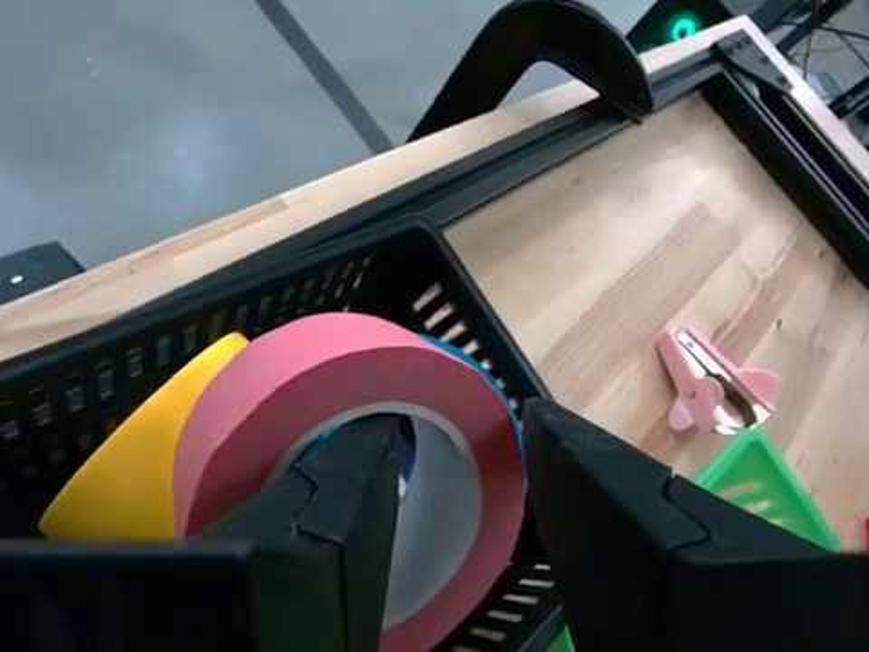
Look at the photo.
Question: If the robot picked up the yellow roll seen at (145, 451) and set it down at the pink remover seen at (716, 379), would the object move farther from the camera or closer to the camera? Format: JSON
Answer: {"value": "farther"}

Question: Looking at this image, if the gripper moves 2 inches forward, will the fingertips travel beyond the black basket seen at (98, 392)? Format: JSON
Answer: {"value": true}

Question: Does moving the pink tape roll seen at (352, 368) to where the pink remover seen at (716, 379) is mean moving it farther from the camera or closer to the camera? Format: JSON
Answer: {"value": "farther"}

Question: To bring the pink remover seen at (716, 379) to the yellow roll seen at (145, 451), is the motion to the right or to the left in the image? Format: JSON
Answer: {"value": "left"}

Question: If the gripper moves to the left, does it get farther from the black basket seen at (98, 392)? Format: JSON
Answer: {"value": false}

Question: The pink tape roll seen at (352, 368) is the target. Which way does the black basket seen at (98, 392) have to move in the image to reach it, right or left? Format: JSON
Answer: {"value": "right"}

